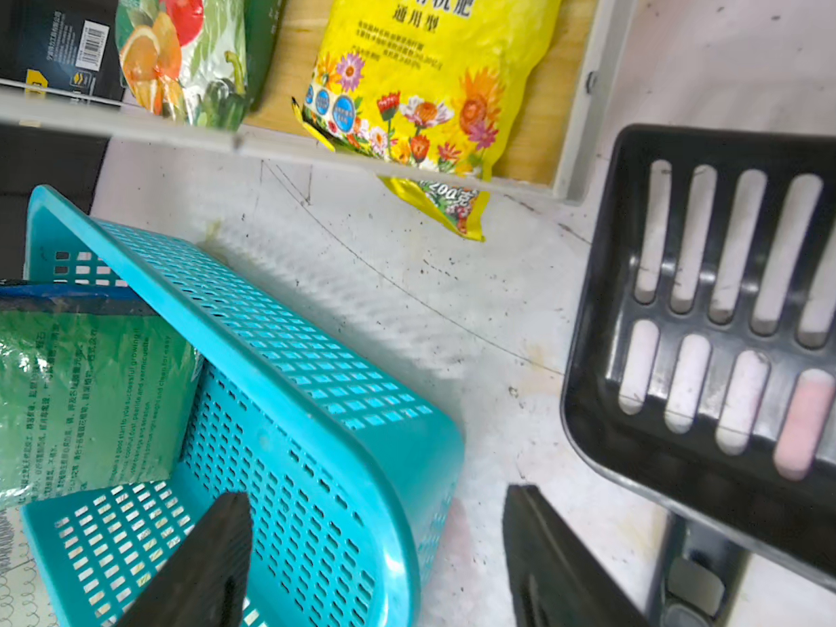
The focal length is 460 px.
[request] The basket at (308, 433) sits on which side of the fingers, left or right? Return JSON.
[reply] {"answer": "left"}
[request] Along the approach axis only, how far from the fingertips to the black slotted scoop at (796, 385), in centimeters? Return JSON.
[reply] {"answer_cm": 5.2}
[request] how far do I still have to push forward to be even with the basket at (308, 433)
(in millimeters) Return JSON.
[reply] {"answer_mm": 45}
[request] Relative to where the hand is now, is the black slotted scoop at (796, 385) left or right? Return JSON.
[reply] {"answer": "right"}
